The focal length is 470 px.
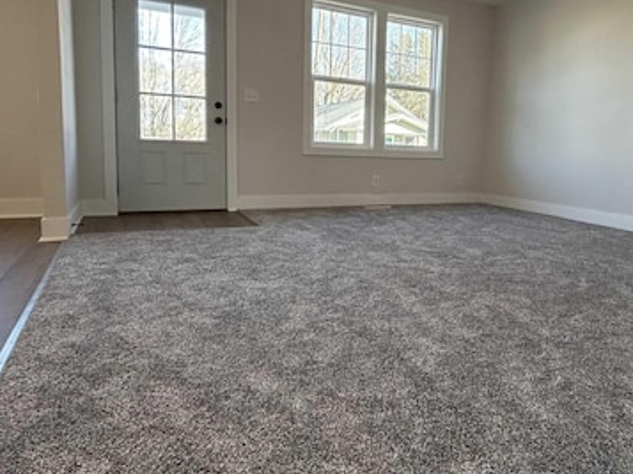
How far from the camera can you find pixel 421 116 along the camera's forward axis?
5.35 m

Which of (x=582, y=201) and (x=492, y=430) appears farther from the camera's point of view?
(x=582, y=201)

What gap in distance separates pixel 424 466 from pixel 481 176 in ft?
17.1

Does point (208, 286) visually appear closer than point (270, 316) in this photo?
No

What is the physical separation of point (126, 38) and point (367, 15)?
2.38 metres

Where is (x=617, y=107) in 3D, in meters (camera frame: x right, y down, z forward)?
(2.83, -1.21, 3.95)

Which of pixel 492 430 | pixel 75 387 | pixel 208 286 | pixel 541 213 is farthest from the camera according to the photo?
pixel 541 213

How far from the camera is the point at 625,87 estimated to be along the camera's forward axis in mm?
3875

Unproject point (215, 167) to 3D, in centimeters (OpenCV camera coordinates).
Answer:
(-92, -68, 459)

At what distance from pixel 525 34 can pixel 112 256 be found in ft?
15.5

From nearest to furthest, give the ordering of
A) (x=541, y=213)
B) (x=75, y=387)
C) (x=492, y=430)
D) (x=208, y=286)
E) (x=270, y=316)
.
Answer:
(x=492, y=430) → (x=75, y=387) → (x=270, y=316) → (x=208, y=286) → (x=541, y=213)

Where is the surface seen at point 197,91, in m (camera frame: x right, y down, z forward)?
(-1.06, -1.35, 4.41)

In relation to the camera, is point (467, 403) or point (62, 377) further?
point (62, 377)

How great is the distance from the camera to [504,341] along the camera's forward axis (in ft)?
5.27

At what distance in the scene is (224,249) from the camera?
118 inches

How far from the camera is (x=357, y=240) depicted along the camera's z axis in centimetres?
329

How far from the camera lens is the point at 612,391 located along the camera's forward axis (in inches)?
49.6

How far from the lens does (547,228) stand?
12.9ft

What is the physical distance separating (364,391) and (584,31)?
4582mm

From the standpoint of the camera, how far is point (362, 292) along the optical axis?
2.17 m

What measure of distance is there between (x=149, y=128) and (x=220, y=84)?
744 mm

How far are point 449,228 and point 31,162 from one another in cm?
355

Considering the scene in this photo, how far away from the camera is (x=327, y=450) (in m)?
1.07
